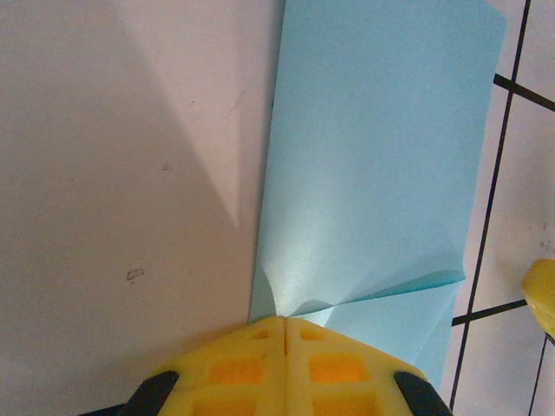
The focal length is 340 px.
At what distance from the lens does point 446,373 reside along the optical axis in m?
0.149

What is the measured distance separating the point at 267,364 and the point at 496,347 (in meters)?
0.161

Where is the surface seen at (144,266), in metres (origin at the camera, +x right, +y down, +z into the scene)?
(-0.028, 0.012, 0.072)

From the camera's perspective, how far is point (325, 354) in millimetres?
71

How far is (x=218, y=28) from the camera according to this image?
72 mm

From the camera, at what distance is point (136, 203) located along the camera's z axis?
0.228ft

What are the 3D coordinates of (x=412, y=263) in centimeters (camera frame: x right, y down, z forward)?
(4.9, 1.9, 12.3)

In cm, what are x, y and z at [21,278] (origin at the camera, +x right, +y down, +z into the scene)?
(-4.6, 1.2, 6.1)

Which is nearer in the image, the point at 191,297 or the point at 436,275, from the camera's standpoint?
the point at 191,297

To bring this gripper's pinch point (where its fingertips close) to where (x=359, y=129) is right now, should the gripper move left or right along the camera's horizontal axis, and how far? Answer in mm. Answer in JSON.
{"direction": "right", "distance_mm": 23}

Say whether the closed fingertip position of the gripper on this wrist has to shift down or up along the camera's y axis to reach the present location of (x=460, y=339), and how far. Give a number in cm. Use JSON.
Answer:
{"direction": "down", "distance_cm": 2.3}

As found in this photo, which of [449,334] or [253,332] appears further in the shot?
[449,334]

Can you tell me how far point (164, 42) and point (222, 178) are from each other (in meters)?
0.030

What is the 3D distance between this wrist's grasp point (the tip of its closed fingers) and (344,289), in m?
0.025

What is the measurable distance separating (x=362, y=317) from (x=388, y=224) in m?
0.032

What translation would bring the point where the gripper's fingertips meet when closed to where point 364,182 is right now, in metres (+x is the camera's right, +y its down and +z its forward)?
(0.025, -0.042, 0.009)

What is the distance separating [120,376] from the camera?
0.073 meters

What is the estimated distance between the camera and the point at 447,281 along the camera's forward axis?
0.137m

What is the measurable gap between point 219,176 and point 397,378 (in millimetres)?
54

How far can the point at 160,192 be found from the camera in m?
0.072

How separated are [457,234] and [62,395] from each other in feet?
0.446

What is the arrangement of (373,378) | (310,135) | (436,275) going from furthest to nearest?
(436,275) > (310,135) > (373,378)

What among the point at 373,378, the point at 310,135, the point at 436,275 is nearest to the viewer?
the point at 373,378

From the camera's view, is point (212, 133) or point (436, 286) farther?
point (436, 286)

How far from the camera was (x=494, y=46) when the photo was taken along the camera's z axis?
0.128 meters

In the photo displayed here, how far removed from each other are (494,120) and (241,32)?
114 millimetres

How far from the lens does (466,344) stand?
0.155 meters
